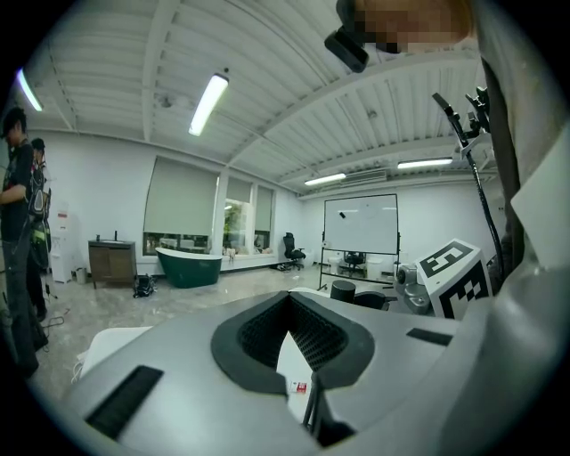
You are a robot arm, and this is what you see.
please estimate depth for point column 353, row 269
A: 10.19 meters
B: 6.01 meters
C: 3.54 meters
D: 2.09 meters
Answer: C
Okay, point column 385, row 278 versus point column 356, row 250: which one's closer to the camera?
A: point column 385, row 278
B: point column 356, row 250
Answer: B
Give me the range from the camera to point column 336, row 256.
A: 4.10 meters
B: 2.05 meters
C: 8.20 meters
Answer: A
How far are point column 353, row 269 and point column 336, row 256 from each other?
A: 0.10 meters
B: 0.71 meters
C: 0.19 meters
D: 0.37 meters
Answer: B
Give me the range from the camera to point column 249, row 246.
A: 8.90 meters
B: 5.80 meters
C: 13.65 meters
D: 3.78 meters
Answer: D
